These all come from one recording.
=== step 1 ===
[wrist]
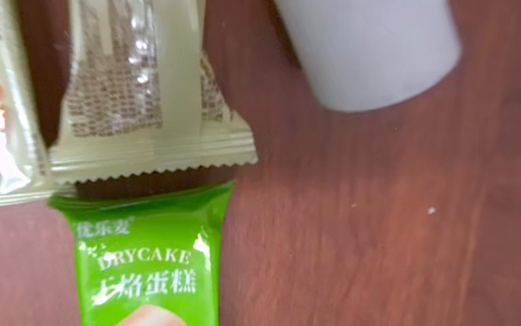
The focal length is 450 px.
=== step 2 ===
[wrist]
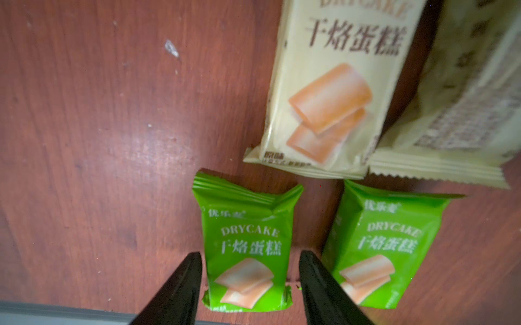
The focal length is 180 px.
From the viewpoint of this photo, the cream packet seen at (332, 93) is 0.060 metres away.
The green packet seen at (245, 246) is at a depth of 0.086 metres.
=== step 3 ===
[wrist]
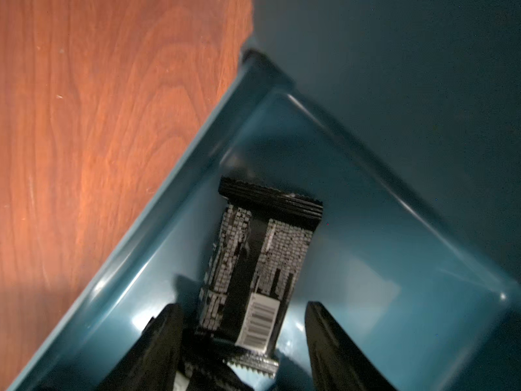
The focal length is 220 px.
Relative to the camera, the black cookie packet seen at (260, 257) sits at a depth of 0.108 metres.
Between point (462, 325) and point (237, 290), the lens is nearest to point (237, 290).
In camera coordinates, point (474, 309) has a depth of 0.140 metres.
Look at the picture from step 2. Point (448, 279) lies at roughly 0.118 metres from the camera.
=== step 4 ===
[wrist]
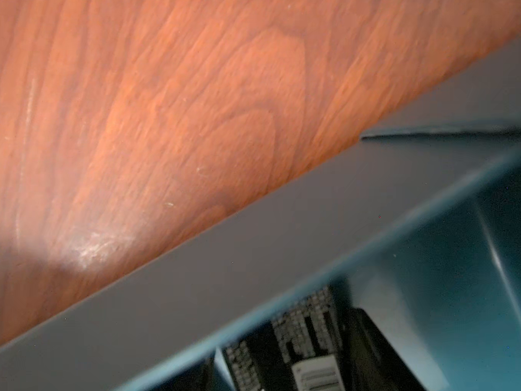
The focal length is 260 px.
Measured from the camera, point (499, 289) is 0.097 metres away.
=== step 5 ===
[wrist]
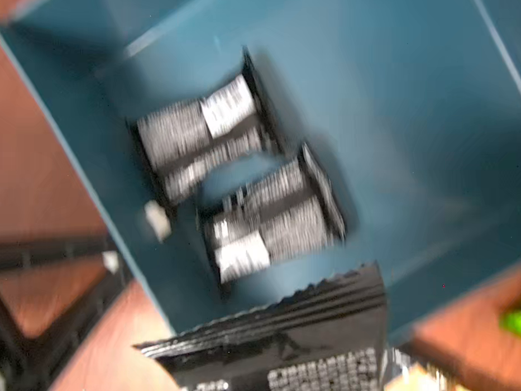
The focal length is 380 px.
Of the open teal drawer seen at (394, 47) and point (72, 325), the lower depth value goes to point (72, 325).
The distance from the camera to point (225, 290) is 0.207 metres.
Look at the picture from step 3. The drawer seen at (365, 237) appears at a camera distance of 0.131 metres.
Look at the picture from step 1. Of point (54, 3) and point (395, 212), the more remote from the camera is point (395, 212).
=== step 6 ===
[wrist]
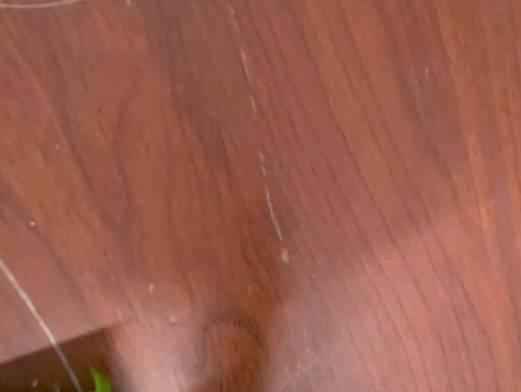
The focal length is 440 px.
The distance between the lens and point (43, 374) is 0.123 metres.
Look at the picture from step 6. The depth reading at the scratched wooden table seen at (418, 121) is 0.125 metres.
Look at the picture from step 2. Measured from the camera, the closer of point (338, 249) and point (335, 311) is point (335, 311).
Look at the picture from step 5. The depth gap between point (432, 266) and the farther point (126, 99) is 0.043 metres.
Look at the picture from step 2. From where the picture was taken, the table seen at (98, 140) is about 0.083 metres away.
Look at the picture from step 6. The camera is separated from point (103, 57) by 0.114 metres.
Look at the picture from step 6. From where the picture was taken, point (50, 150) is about 0.115 metres away.
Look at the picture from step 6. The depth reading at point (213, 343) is 0.126 metres.
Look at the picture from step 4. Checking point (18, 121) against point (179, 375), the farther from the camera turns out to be point (18, 121).
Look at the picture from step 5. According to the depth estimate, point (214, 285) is 0.210 metres from the camera.
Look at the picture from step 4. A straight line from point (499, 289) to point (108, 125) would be 0.160 metres long.
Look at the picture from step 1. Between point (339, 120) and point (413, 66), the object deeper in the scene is point (339, 120).
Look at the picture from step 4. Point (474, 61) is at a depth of 0.086 metres.
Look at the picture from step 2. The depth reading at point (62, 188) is 0.091 metres.
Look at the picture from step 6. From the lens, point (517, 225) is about 0.133 metres away.
